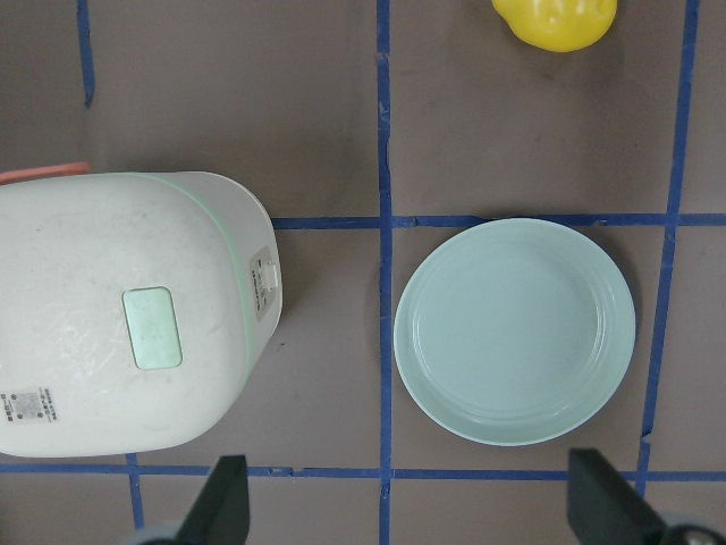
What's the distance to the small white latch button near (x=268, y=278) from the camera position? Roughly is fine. 0.38 metres
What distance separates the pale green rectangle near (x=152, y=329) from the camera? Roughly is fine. 0.28 metres
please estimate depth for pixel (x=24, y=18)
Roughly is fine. 0.43 metres
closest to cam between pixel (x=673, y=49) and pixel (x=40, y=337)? pixel (x=40, y=337)
